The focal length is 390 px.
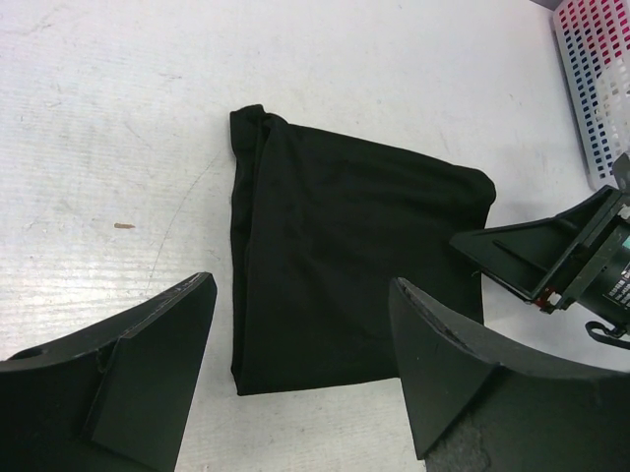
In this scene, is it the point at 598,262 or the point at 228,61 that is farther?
the point at 228,61

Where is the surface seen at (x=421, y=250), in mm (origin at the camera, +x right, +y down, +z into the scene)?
(101, 9, 360)

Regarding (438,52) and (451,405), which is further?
(438,52)

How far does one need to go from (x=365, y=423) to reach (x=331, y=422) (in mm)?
31

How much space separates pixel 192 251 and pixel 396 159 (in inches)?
8.01

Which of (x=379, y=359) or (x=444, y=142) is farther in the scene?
(x=444, y=142)

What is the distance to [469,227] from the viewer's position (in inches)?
15.15

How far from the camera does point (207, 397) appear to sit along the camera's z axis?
0.26 metres

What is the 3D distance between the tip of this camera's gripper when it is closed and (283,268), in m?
0.15

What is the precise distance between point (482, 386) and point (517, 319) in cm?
39.2

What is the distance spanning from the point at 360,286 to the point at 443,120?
0.712ft

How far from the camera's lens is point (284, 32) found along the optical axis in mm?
348

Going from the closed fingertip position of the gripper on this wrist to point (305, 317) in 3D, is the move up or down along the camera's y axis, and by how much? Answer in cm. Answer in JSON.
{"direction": "down", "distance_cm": 4.2}

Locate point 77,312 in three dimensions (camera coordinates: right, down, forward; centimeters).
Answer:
(-14.7, 4.5, 23.9)

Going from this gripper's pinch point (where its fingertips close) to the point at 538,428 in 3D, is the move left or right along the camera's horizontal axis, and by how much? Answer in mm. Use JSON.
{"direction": "right", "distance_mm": 37}

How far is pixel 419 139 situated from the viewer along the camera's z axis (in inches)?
15.56

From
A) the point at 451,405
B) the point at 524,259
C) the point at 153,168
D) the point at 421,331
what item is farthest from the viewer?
the point at 524,259

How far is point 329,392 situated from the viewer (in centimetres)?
29.9

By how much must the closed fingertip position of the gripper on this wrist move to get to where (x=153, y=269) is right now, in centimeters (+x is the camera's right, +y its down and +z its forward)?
(-10.4, 0.3, 11.3)

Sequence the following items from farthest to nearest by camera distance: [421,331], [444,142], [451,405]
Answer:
[444,142], [421,331], [451,405]

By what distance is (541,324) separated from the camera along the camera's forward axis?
0.42m

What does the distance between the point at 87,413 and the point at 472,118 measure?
1.518 feet

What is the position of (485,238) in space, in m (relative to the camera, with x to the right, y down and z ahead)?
(0.146, -0.002, 0.325)

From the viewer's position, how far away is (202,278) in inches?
5.44

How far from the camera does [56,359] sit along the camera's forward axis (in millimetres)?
68

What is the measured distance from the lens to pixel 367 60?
0.39 metres

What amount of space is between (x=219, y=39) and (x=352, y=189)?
0.17 metres
